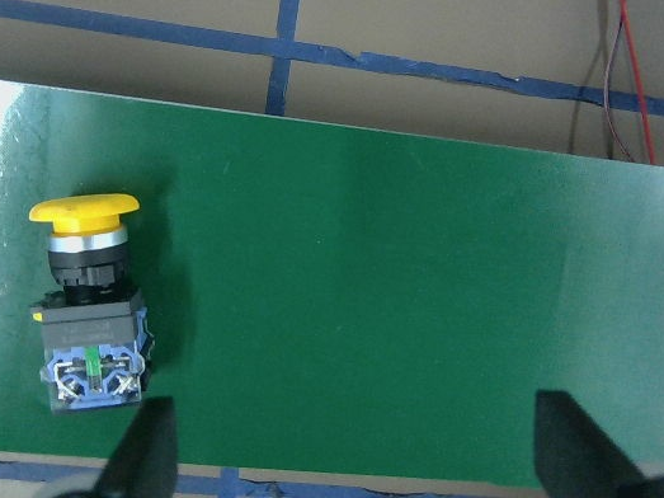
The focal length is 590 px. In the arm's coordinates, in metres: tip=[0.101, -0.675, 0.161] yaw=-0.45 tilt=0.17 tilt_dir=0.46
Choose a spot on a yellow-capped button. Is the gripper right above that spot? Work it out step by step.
Yellow-capped button: pixel (83, 215)
Going straight down, the gripper lands at: (312, 332)
Gap right in the image ≈ -0.089 m
Gap up in the image ≈ 0.053 m
Image right, in the arm's axes = (cos(yaw), sin(yaw)) = (cos(-0.45), sin(-0.45)) = (0.900, -0.435)
Image up, in the arm's axes = (-sin(yaw), cos(yaw)) = (0.435, 0.900)
Move = gap right × image right + gap up × image up = -0.089 × (0.900, -0.435) + 0.053 × (0.435, 0.900) = (-0.057, 0.086) m
New position = tip + move = (0.101, -0.675) + (-0.057, 0.086) = (0.044, -0.589) m
Distance to move = √((-0.057)² + 0.086²) = 0.103 m
Lined up (within 0.02 m)? 0.103 ≥ 0.02, so no
